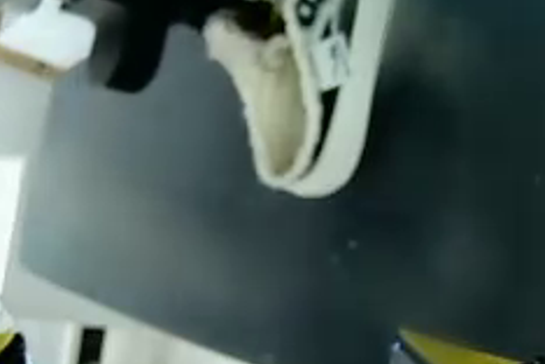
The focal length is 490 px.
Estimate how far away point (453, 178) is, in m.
0.30
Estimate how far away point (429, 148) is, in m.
0.32
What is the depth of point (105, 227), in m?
0.62
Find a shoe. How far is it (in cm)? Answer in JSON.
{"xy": [306, 80], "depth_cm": 33.3}
